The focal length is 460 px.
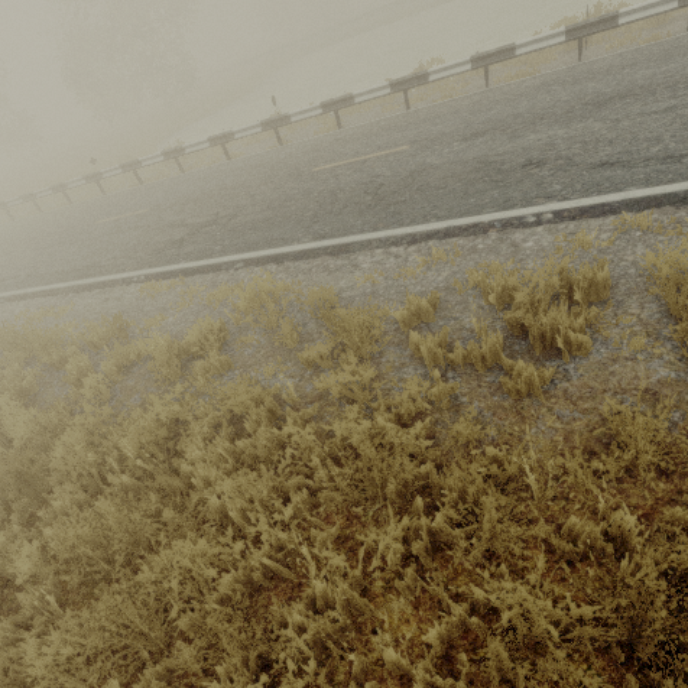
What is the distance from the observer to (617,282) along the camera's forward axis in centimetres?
519

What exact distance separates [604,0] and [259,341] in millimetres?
22565

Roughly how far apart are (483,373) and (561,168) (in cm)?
426

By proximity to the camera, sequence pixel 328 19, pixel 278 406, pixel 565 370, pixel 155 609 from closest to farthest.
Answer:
pixel 155 609 < pixel 565 370 < pixel 278 406 < pixel 328 19

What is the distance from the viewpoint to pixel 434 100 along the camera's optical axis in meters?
13.4

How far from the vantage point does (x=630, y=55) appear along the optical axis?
10.7 meters

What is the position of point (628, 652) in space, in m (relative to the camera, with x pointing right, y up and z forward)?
(1.67, -1.83, 2.70)

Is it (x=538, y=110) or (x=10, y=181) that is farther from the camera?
(x=10, y=181)

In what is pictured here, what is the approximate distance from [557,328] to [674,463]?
1483 millimetres

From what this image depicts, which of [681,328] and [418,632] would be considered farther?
[681,328]

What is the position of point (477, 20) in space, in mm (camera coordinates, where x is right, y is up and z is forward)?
(7119, 17388, 27715)

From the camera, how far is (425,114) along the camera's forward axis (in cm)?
1201

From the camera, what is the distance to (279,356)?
5.87 meters

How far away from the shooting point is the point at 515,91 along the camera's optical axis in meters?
11.2

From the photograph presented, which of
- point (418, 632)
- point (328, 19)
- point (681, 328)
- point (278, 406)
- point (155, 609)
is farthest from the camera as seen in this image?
point (328, 19)

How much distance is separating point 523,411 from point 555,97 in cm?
810

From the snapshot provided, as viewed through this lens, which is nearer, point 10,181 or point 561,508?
point 561,508

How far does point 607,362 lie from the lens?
4.33 meters

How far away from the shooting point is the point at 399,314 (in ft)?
17.8

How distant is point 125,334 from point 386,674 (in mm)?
6439

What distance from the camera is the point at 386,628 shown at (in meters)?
3.00

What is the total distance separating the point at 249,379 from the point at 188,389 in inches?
45.7
